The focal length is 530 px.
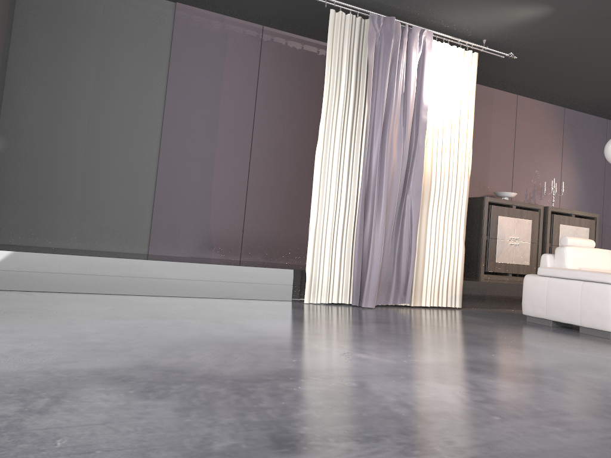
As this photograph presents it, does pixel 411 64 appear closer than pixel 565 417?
No

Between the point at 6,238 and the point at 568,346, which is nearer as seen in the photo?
the point at 568,346

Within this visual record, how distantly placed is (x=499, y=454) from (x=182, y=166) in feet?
15.2

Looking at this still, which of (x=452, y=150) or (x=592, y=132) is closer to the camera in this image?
(x=452, y=150)

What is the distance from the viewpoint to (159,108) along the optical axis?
556cm

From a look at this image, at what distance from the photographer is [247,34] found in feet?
19.7

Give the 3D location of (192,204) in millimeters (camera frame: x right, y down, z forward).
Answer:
(-1210, 21, 5657)

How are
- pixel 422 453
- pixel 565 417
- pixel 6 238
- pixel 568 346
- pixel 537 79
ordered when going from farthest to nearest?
pixel 537 79 > pixel 6 238 > pixel 568 346 > pixel 565 417 > pixel 422 453

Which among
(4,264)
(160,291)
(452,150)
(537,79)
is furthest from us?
(537,79)

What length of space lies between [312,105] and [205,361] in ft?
14.5

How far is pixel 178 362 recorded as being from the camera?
7.42 feet

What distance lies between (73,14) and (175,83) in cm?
116

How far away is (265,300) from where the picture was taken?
15.9ft

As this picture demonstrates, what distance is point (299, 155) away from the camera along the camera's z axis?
6221 mm

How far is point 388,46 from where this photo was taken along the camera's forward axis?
17.0ft

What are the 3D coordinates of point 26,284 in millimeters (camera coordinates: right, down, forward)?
(-2154, 628, 4080)

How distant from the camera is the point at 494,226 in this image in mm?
6944

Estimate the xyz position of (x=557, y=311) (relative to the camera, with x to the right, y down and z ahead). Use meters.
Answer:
(2.26, 0.98, 4.74)

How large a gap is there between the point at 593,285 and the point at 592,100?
14.1 ft

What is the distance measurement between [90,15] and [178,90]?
1112 millimetres

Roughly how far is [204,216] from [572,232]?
5.26 m

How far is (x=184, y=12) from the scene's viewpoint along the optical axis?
18.7 feet

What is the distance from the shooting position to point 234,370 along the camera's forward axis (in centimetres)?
222
